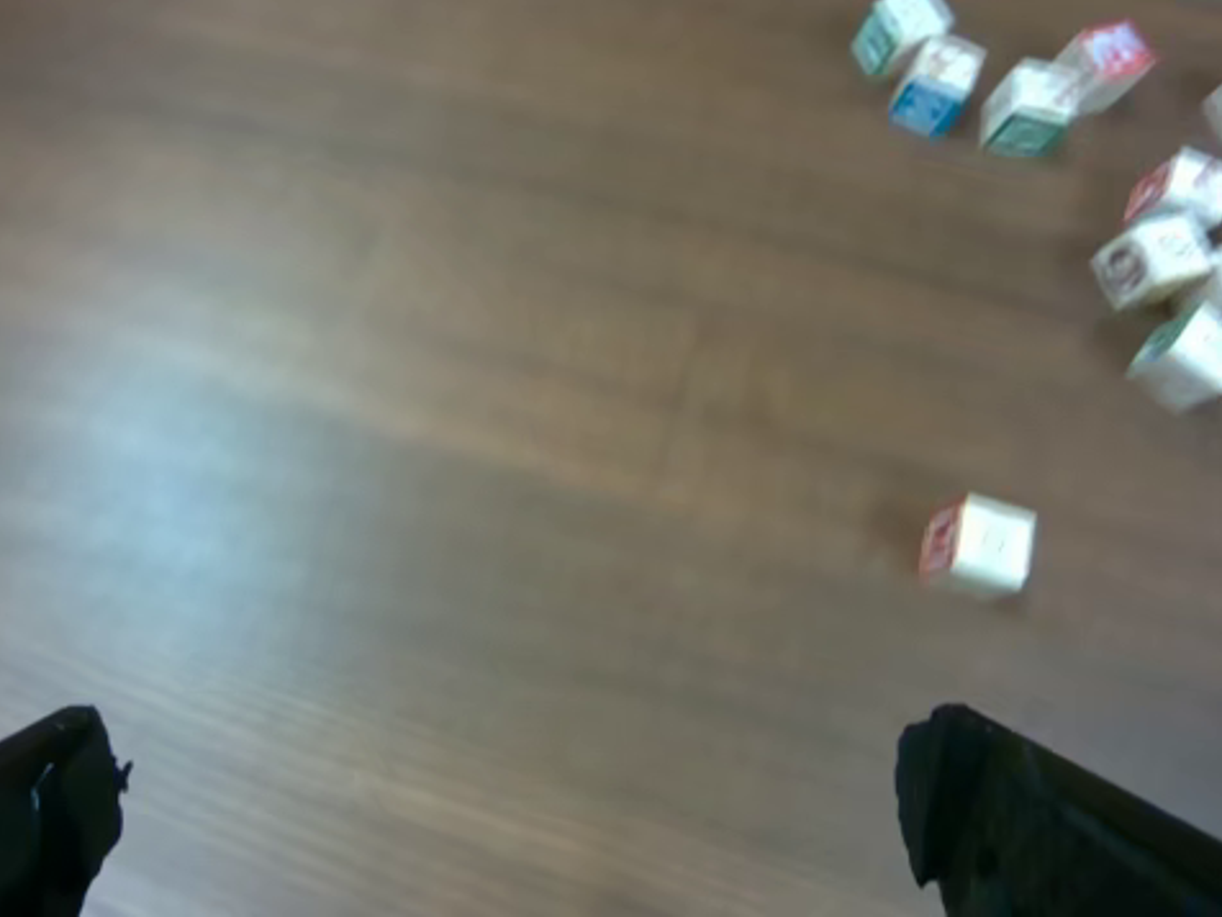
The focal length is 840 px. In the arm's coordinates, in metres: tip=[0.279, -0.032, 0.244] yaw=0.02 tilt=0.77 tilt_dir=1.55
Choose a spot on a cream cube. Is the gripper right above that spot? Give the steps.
Cream cube: pixel (1195, 355)
Going straight down, the gripper lands at: (486, 736)
Error right in the image ≈ 0.317 m
Error up in the image ≈ 0.167 m
Image right, in the arm's axes = (cos(yaw), sin(yaw)) = (cos(0.02), sin(0.02)) = (1.000, 0.020)
Image up, in the arm's axes = (-sin(yaw), cos(yaw)) = (-0.020, 1.000)
Move = error right × image right + error up × image up = 0.317 × (1.000, 0.020) + 0.167 × (-0.020, 1.000) = (0.314, 0.173) m
Goal = tip + move = (0.279, -0.032) + (0.314, 0.173) = (0.593, 0.141) m
Distance to move = √(0.314² + 0.173²) = 0.359 m
Lined up (within 0.02 m)? 0.359 ≥ 0.02, so no
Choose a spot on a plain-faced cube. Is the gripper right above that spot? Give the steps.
Plain-faced cube: pixel (1153, 260)
Going straight down, the gripper lands at: (486, 736)
Error right in the image ≈ 0.310 m
Error up in the image ≈ 0.217 m
Image right, in the arm's axes = (cos(yaw), sin(yaw)) = (cos(0.02), sin(0.02)) = (1.000, 0.020)
Image up, in the arm's axes = (-sin(yaw), cos(yaw)) = (-0.020, 1.000)
Move = error right × image right + error up × image up = 0.310 × (1.000, 0.020) + 0.217 × (-0.020, 1.000) = (0.306, 0.223) m
Goal = tip + move = (0.279, -0.032) + (0.306, 0.223) = (0.585, 0.191) m
Distance to move = √(0.306² + 0.223²) = 0.379 m
Lined up (within 0.02 m)? 0.379 ≥ 0.02, so no
